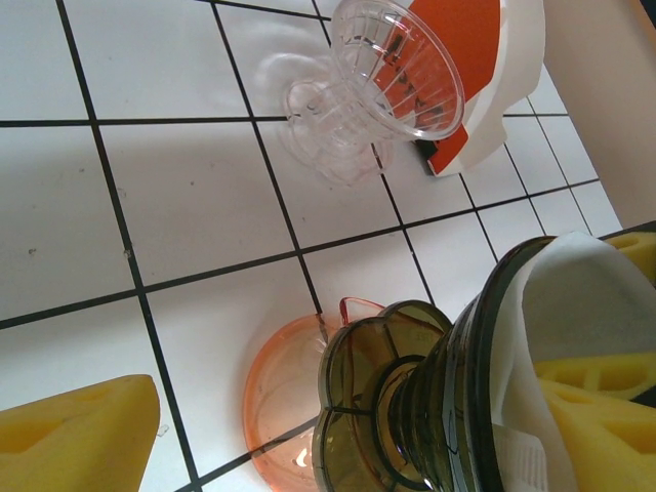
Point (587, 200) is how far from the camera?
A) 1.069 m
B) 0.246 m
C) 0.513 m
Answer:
C
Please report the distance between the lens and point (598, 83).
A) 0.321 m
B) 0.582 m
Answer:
B
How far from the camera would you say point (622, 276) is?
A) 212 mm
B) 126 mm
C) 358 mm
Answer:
B
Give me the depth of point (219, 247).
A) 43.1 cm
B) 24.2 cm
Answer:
B
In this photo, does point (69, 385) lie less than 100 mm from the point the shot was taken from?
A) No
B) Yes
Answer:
A
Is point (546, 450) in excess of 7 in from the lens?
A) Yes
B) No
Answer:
B
